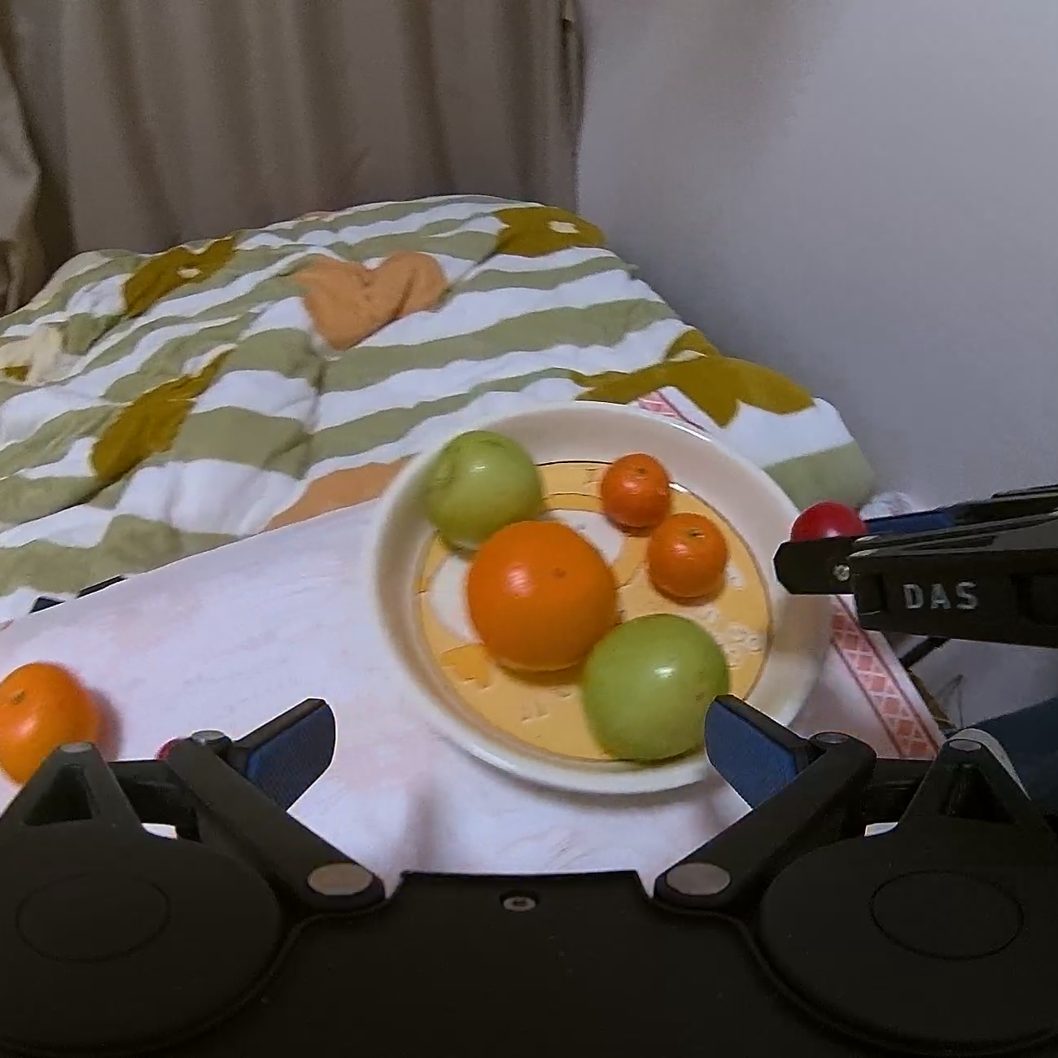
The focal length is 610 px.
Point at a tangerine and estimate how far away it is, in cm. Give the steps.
Position in the image: (542, 589)
Edge pixels: (541, 521), (541, 671)
Size in pixels = 671 - 521 = 150 px
Actual size ~ 5.6 cm
Depth = focal length * actual size / size in pixels = 610 * 5.6 / 150 = 22.8 cm
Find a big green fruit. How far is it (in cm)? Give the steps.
Position in the image: (654, 674)
Edge pixels: (655, 614), (655, 759)
Size in pixels = 759 - 614 = 145 px
Actual size ~ 5.1 cm
Depth = focal length * actual size / size in pixels = 610 * 5.1 / 145 = 21.5 cm
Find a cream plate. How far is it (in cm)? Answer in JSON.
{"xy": [583, 431], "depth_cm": 31.2}
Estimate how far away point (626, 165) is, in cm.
95.1
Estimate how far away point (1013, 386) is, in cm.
46.9
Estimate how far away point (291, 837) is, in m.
0.070
